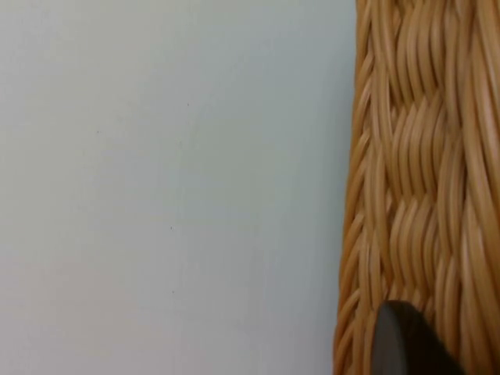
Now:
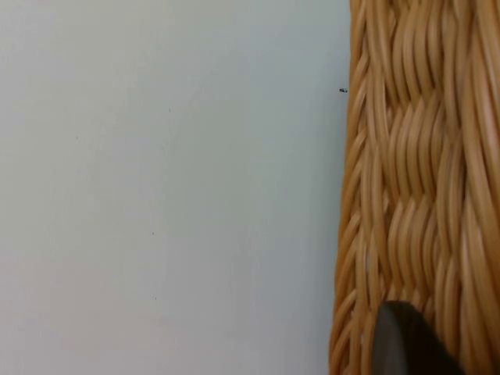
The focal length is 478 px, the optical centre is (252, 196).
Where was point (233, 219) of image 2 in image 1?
[249, 213]
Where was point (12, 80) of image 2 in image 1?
[34, 73]
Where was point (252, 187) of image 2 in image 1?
[269, 181]
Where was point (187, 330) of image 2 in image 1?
[203, 323]
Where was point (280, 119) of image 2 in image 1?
[297, 114]
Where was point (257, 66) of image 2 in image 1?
[275, 60]
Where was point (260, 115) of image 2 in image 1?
[277, 109]
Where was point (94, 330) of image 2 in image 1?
[113, 320]
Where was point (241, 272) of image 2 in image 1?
[257, 266]
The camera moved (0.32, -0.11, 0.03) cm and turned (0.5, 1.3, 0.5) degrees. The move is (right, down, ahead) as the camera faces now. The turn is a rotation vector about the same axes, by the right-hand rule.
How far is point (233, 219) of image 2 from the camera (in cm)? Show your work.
Same point in image 1: (249, 213)
Lens distortion: small
With the camera's turn undone = (249, 213) rotated by (-0.5, -1.3, -0.5) degrees = (238, 217)
Shift in x = 238 - 233 = 5 px, too small to triangulate
Estimated depth ~ 27.0 cm
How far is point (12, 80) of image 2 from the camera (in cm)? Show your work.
Same point in image 1: (34, 73)
Lens distortion: small
With the camera's turn undone = (34, 73) rotated by (-0.5, -1.3, -0.5) degrees = (20, 78)
Shift in x = 20 - 12 = 8 px, too small to triangulate
Estimated depth ~ 21.3 cm
